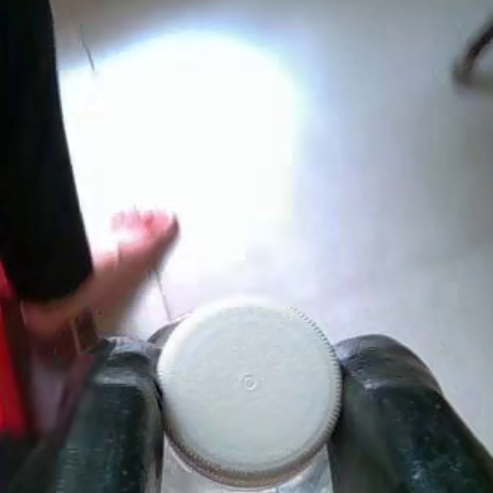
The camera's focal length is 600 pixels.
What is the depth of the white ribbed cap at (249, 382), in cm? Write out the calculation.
Real size ≈ 2.6 cm
Edge pixels: (249, 301), (249, 483)
Size in the image = 483 − 301 = 182 px
Distance from the camera = focal length × real size ÷ size in the image = 600 × 2.6 ÷ 182 = 8.6 cm
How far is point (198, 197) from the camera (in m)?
0.811
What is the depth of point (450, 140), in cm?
79.8
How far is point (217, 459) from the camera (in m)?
0.085
